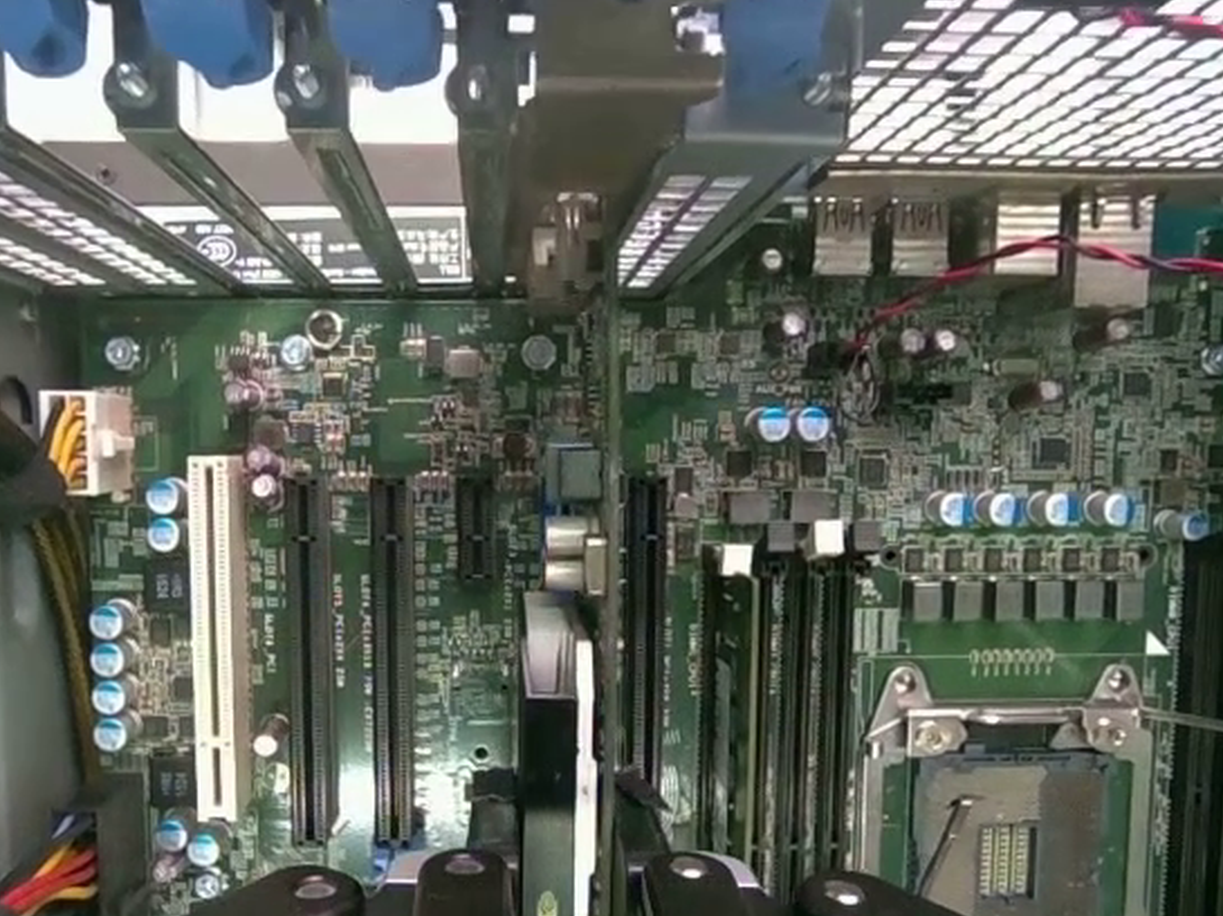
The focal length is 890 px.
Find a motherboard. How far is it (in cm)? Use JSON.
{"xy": [887, 575], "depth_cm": 22.3}
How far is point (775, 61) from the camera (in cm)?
9.9
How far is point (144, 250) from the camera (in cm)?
16.9
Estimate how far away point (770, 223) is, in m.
0.202
